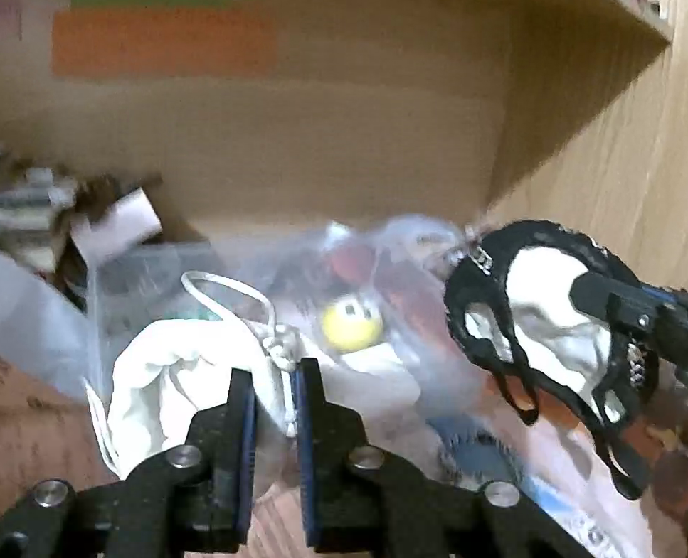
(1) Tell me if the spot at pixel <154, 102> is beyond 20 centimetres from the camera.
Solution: yes
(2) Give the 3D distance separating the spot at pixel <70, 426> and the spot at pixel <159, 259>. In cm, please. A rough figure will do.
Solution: 14 centimetres
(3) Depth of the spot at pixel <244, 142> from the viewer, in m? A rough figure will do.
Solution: The depth is 0.40 metres.
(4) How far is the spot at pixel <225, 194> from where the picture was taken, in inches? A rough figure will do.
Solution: 17 inches, roughly.
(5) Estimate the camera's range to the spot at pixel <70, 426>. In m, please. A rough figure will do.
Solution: It's 0.23 metres away.
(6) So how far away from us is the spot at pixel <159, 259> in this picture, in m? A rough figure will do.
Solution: That's 0.31 metres.
